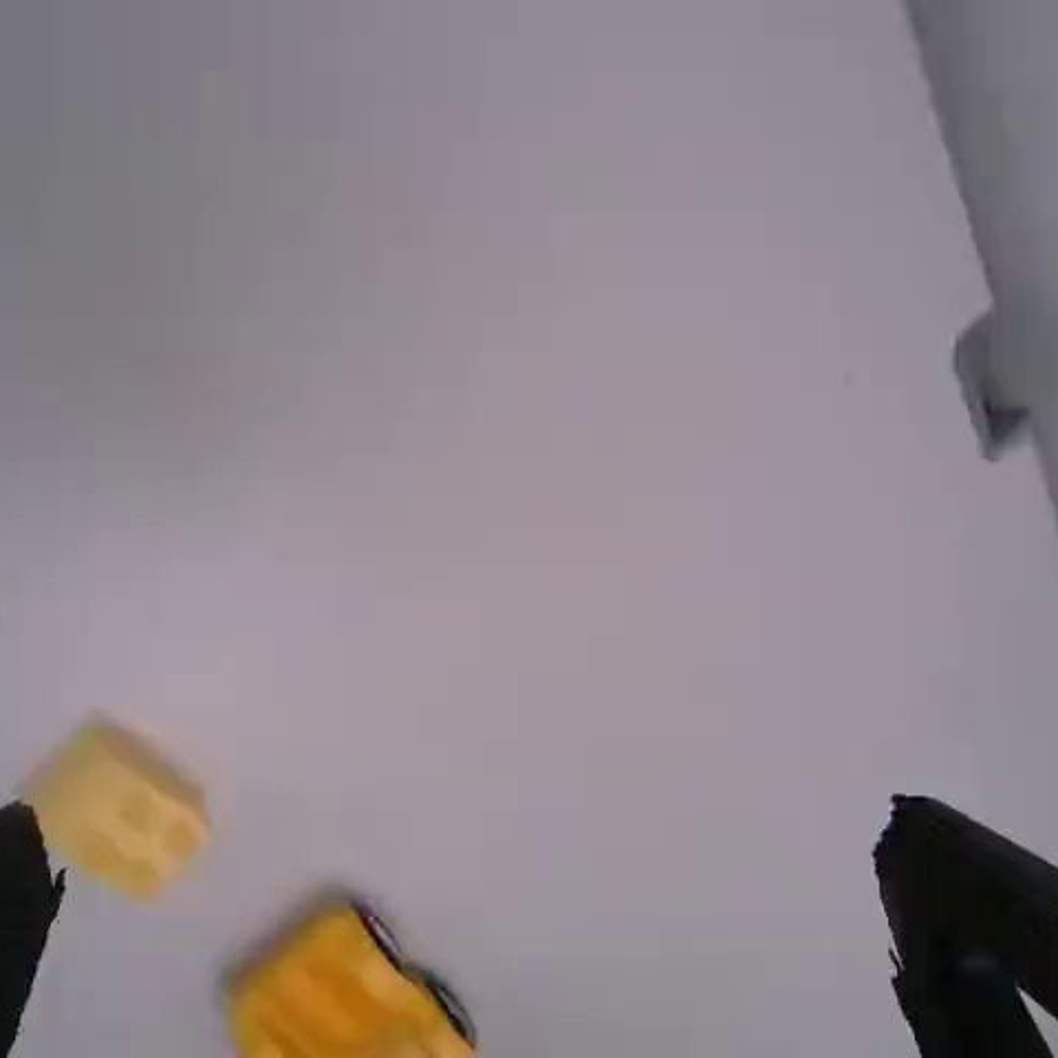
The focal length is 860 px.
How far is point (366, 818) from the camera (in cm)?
30.8
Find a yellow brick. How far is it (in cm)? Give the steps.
Position in the image: (122, 814)
Edge pixels: (50, 755), (185, 868)
Size in pixels = √((185 − 50)² + (868 − 755)²) = 176 px
Physical size ≈ 5.4 cm
Depth = focal length × physical size / size in pixels = 860 × 5.4 / 176 = 26.4 cm
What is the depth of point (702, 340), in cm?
32.0
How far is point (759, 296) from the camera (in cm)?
32.6
